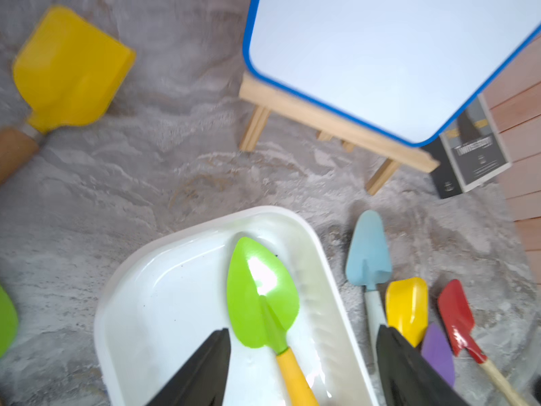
Q1. If I widen the canvas only on the side where the red shovel at column 457, row 316 lies relative to the gripper, do I extend the right or left edge?
A1. right

Q2. If the yellow handle at column 299, row 391 should be pushed away from the red shovel at column 457, row 316, do the fingers go on its left or right side in the camera image?
A2. right

Q3. If the camera may only move in a straight line, which of the red shovel at column 457, row 316 or the yellow handle at column 299, row 391 is the shorter trip to bump?
A3. the yellow handle

